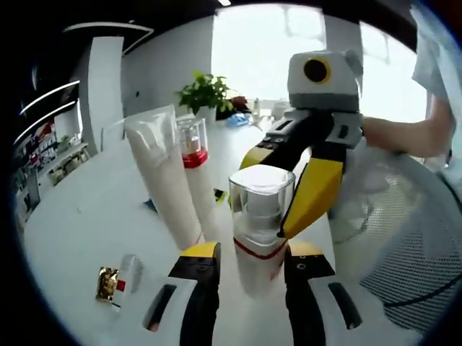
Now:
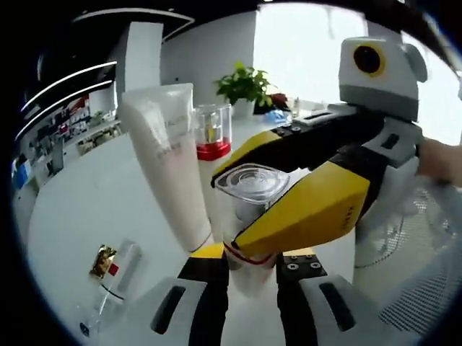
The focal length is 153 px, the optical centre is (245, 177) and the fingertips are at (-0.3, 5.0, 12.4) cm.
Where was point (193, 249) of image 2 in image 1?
[184, 248]
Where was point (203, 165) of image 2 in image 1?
[189, 172]
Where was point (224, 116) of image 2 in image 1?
[200, 129]
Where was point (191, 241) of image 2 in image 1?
[188, 241]
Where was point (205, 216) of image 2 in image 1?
[195, 217]
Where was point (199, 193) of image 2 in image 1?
[189, 196]
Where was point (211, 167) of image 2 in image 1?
[194, 173]
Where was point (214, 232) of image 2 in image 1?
[204, 231]
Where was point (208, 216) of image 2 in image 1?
[198, 217]
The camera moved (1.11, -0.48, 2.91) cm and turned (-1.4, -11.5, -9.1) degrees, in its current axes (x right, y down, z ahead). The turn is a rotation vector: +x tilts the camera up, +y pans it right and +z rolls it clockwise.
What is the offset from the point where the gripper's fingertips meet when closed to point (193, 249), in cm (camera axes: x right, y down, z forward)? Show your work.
In image 1: (184, 248)
Lens distortion: too large to triangulate
Depth by eye ≈ 14.3 cm
Right of the camera ≈ -5.6 cm
Down from the camera ≈ 7.7 cm
Offset = (right, down, depth) - fingertips = (-5.6, 7.7, 14.3) - (-0.3, 5.0, 12.4) = (-5.3, 2.7, 1.9) cm
Would closing now pinch that exact spot? no
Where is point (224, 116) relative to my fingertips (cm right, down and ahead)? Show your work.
In image 1: (200, 129)
Lens distortion: too large to triangulate
Depth by eye ≈ 13.4 cm
Right of the camera ≈ -2.0 cm
Down from the camera ≈ -5.7 cm
Offset = (right, down, depth) - fingertips = (-2.0, -5.7, 13.4) - (-0.3, 5.0, 12.4) = (-1.7, -10.7, 1.0) cm
Would closing now pinch that exact spot? no
